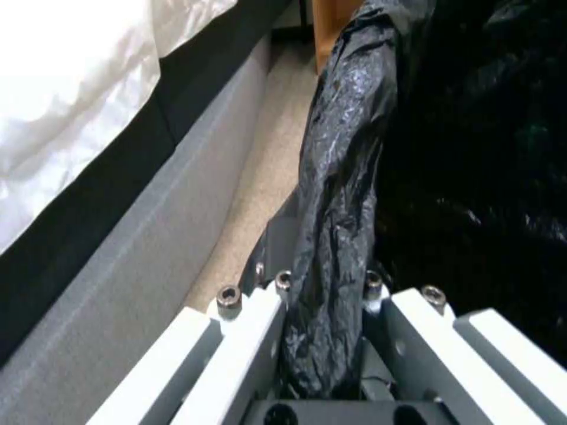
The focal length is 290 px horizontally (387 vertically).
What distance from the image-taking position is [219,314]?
0.09 meters

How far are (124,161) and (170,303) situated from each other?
0.21 metres

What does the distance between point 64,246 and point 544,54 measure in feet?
1.56

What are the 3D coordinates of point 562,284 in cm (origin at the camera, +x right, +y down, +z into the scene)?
(18.3, 3.6, 18.6)

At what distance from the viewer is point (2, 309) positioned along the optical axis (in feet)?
1.00

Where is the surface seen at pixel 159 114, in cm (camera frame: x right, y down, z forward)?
(-21.4, -12.7, 49.4)

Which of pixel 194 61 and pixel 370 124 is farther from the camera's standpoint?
pixel 194 61

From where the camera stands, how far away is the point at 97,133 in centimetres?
34.2

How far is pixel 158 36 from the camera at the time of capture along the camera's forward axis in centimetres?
41.6

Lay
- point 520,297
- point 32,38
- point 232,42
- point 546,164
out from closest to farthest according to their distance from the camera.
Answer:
point 546,164 → point 520,297 → point 32,38 → point 232,42

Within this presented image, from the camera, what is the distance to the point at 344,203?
10.0 centimetres

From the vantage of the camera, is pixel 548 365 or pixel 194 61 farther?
pixel 194 61

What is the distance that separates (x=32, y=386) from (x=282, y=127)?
748mm

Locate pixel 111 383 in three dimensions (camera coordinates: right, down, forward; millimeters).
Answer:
(-257, 193, 426)

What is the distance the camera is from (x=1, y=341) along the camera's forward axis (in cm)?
31.0

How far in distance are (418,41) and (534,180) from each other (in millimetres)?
118

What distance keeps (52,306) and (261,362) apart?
0.40m

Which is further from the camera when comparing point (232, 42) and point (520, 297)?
point (232, 42)

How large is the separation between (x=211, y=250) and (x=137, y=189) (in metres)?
0.21

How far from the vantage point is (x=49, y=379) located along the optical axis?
1.123ft

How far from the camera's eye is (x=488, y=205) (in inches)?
7.90

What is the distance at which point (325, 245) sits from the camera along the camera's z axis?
96 millimetres

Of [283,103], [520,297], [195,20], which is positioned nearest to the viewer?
[520,297]
